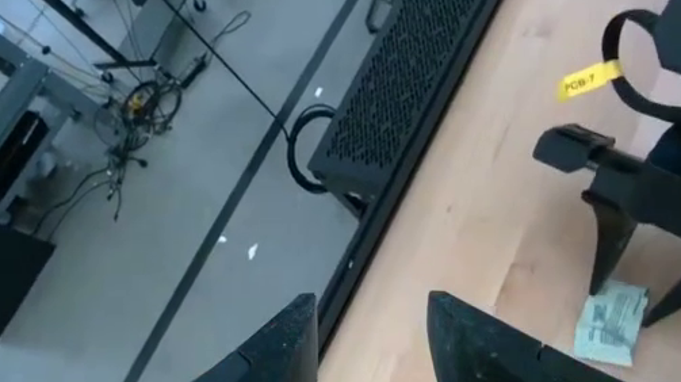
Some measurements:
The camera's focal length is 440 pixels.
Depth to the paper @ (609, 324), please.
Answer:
~0.294 meters
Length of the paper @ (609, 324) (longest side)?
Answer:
~0.057 meters
